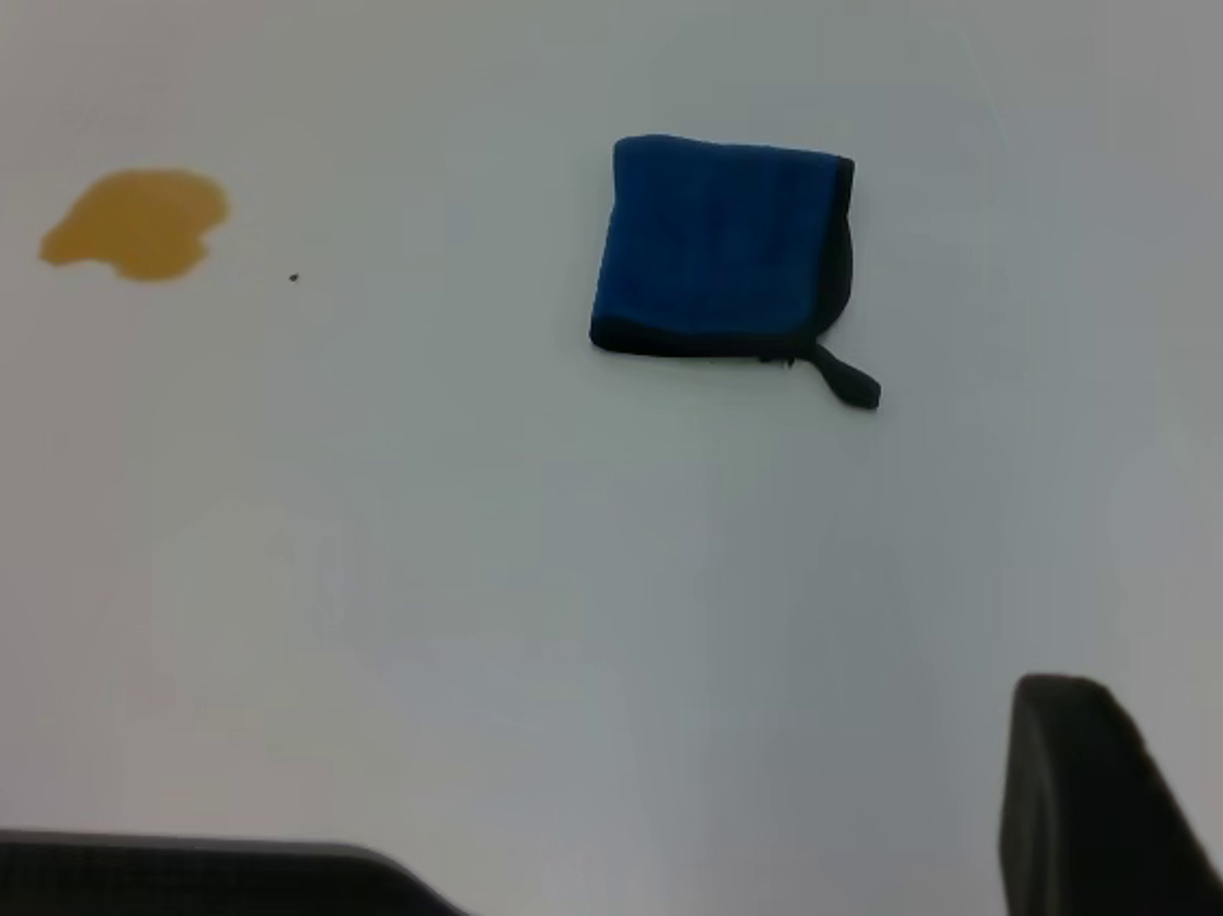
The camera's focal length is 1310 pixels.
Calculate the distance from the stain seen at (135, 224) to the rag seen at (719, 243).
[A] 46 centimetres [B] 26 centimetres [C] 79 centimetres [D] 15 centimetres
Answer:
B
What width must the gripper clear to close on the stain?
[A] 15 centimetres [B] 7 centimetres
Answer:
B
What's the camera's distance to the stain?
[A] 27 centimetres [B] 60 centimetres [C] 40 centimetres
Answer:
B
